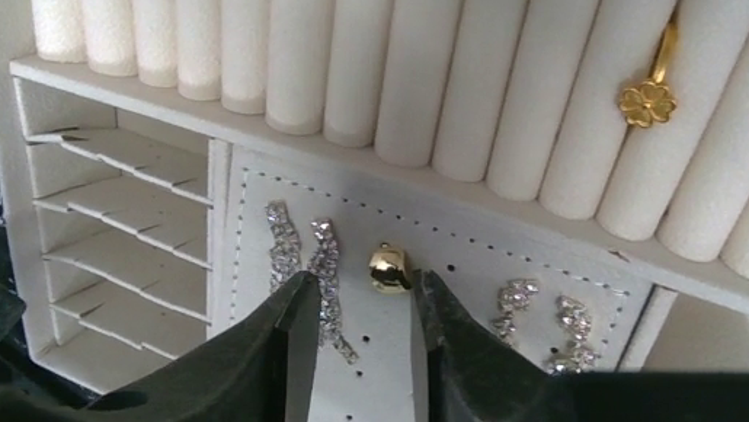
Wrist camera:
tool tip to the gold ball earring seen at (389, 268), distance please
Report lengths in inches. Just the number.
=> 0.3
